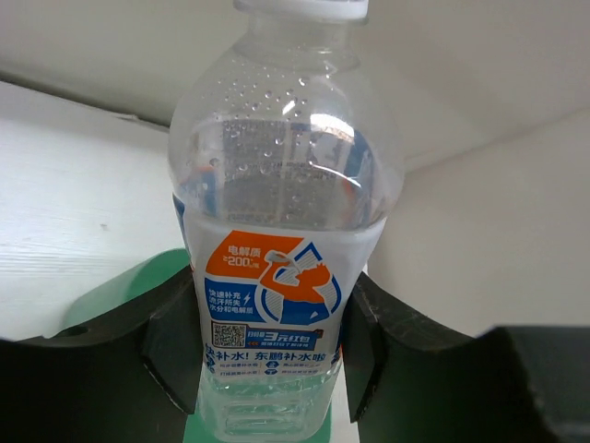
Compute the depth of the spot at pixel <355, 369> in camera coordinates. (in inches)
4.0 inches
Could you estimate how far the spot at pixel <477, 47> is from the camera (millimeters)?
452 millimeters
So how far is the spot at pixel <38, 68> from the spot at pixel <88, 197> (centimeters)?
16.5 centimeters
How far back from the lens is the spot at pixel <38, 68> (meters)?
0.439 meters
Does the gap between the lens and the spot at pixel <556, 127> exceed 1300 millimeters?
No
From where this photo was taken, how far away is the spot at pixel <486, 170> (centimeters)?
72.5 centimeters
